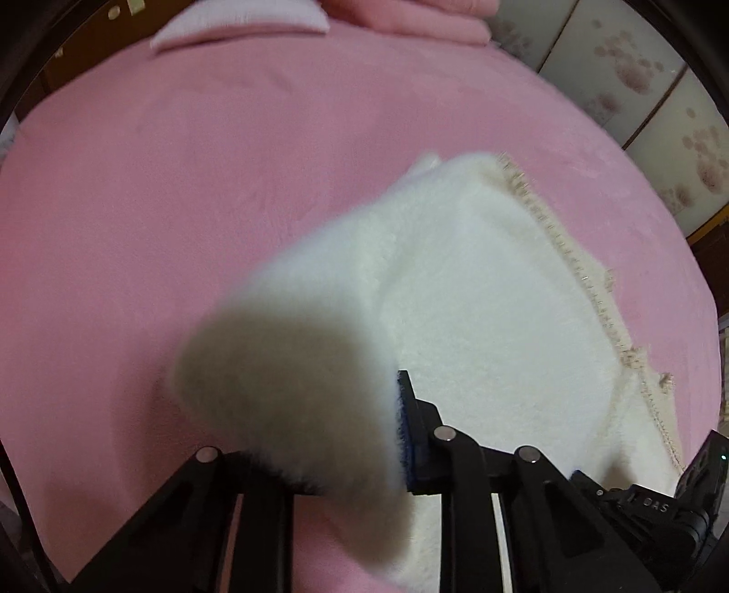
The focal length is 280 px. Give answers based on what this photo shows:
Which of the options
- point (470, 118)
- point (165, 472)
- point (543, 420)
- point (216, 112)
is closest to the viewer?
point (165, 472)

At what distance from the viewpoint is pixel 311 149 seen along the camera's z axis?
0.811ft

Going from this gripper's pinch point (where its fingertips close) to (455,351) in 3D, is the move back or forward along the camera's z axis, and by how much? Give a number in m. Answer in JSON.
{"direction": "forward", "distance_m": 0.056}

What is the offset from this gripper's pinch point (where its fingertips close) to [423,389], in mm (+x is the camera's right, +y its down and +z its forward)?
(39, 18, 44)

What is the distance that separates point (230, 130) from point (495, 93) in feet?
1.852

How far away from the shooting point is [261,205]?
0.705 ft

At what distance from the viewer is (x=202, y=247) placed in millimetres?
194

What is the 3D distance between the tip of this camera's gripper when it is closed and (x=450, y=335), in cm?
8.5

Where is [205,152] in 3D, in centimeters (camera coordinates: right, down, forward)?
(-16.9, -16.6, 22.9)

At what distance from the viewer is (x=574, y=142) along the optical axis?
0.457 metres

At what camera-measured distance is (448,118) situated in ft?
1.063

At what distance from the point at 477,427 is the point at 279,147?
0.305 m

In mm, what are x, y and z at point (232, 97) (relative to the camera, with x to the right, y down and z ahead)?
(-178, -285, 269)

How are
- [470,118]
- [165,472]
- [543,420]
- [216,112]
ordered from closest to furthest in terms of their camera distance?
1. [165,472]
2. [543,420]
3. [216,112]
4. [470,118]

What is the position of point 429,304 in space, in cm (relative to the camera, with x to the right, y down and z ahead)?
(4.5, -0.3, 19.0)

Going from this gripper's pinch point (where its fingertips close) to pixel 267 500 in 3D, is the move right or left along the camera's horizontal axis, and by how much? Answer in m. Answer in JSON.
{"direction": "left", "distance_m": 0.024}

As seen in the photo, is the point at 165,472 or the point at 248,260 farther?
the point at 248,260

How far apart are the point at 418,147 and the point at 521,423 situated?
0.968ft

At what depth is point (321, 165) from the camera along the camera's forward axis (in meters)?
0.240

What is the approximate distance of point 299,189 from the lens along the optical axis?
0.226m

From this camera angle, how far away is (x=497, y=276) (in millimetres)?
213

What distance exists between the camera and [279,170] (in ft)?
0.758

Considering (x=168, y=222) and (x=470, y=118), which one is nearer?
(x=168, y=222)

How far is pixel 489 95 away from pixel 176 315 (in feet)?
2.160

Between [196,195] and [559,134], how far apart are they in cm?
72.6

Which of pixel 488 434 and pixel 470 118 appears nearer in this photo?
pixel 488 434

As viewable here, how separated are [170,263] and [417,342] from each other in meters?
0.199
